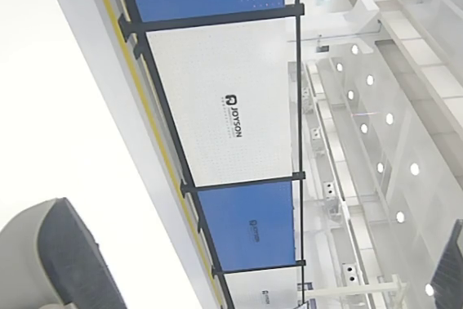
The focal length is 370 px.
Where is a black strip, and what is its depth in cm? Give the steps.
Position in the image: (217, 20)
Opposite edges: (131, 29), (303, 9)
Size in the image = √((303 - 131)² + (29 - 9)²) = 173 px
Actual size ≈ 99.5 cm
Distance from the camera = focal length · actual size / size in the image = 370 · 99.5 / 173 = 212.8 cm
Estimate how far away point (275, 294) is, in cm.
367.4
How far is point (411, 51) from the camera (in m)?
4.862
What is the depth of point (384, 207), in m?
5.856
